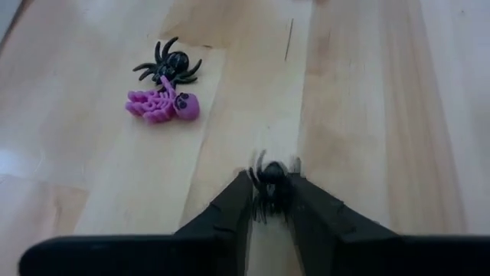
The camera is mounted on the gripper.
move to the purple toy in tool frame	0.05 m left, 0.03 m up, 0.02 m forward
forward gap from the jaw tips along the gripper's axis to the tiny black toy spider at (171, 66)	0.04 m
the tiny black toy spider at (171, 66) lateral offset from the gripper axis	0.05 m left
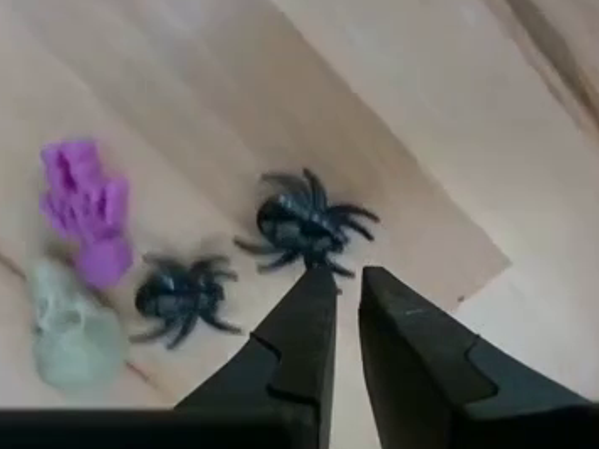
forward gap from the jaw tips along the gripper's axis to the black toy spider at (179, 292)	0.03 m
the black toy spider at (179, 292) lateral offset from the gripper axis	0.04 m left
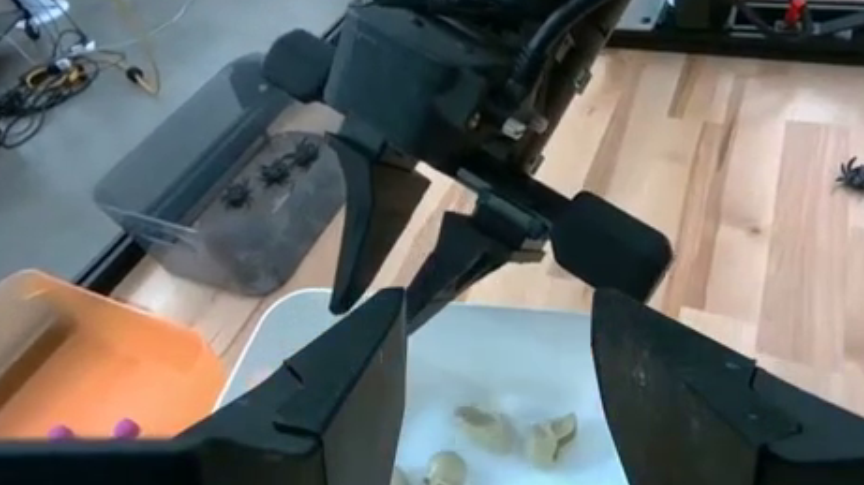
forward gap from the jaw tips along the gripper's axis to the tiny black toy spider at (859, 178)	0.30 m
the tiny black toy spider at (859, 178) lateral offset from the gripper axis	0.27 m right
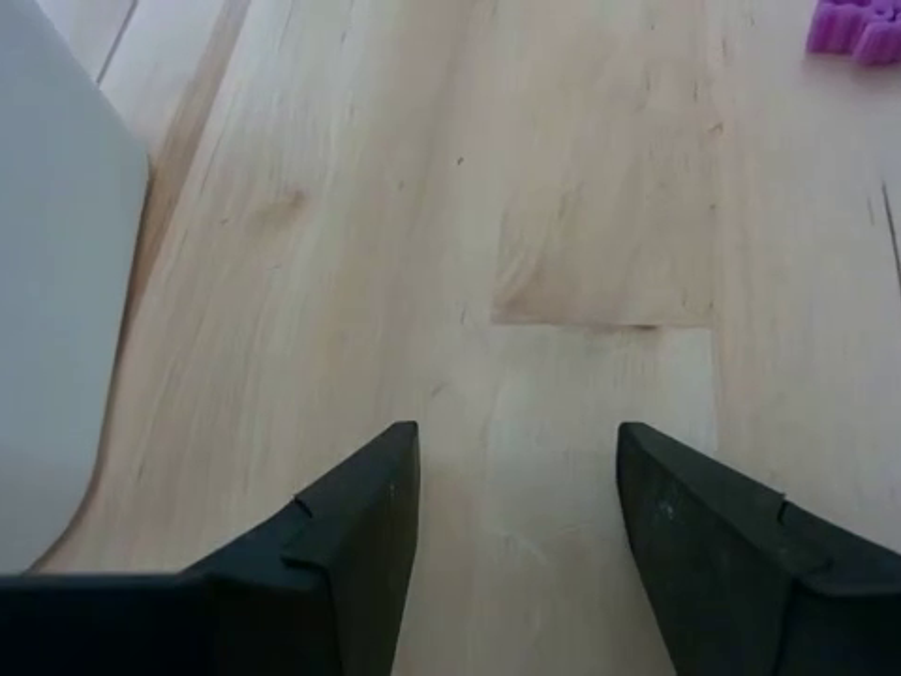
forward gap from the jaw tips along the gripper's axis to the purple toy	0.05 m
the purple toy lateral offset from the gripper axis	0.08 m right
